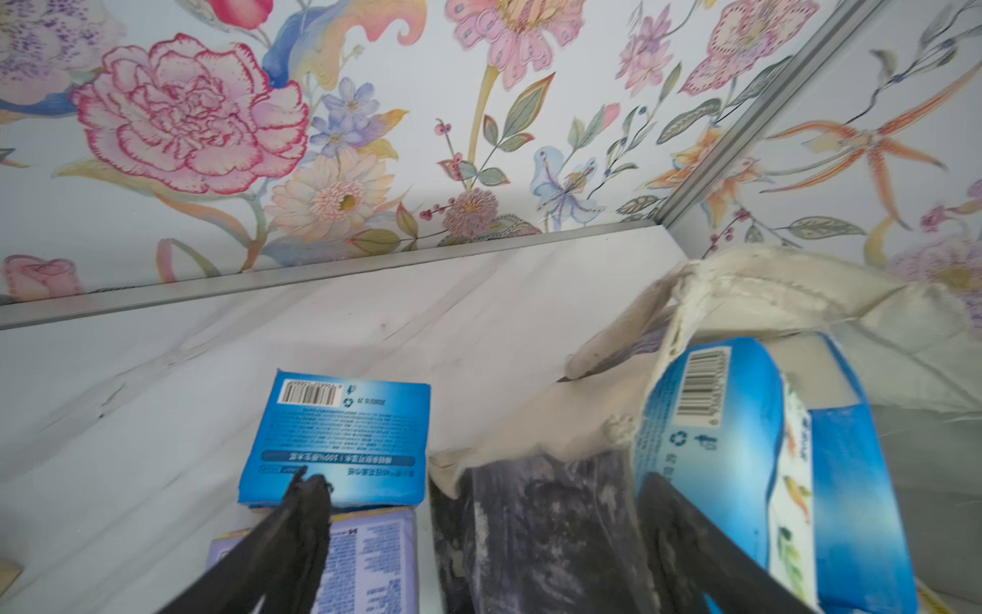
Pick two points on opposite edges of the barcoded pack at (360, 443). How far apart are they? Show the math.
Physical size: about 12.6 cm
Endpoints: (256, 438), (425, 447)
Apparent size = sqrt((425 - 256)^2 + (447 - 438)^2) = 169 px
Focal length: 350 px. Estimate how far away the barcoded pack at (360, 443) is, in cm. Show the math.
Distance = focal length * physical size / apparent size = 350 * 12.6 / 169 = 26.1 cm
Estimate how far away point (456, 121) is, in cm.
39.0
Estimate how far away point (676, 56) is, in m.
0.439
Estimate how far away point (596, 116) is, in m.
0.471
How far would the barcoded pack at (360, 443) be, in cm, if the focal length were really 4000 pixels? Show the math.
Distance = focal length * physical size / apparent size = 4000 * 12.6 / 169 = 298.2 cm
